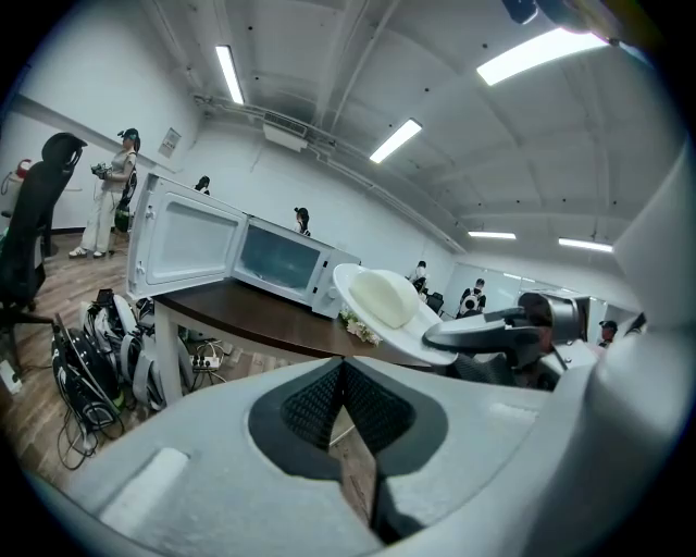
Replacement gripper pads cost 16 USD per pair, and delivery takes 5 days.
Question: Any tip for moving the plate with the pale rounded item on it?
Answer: Keep it level and grip the rim gently.

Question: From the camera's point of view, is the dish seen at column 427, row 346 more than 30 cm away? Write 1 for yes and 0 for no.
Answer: 0

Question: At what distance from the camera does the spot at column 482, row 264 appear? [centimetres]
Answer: 383 cm

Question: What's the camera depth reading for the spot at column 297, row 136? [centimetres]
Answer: 258 cm

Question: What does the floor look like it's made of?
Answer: It looks like wood planks or a wood-effect covering.

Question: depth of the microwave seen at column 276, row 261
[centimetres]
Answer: 60 cm

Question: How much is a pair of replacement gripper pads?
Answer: A pair costs 16 USD.

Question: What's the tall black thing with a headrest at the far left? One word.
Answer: Chair

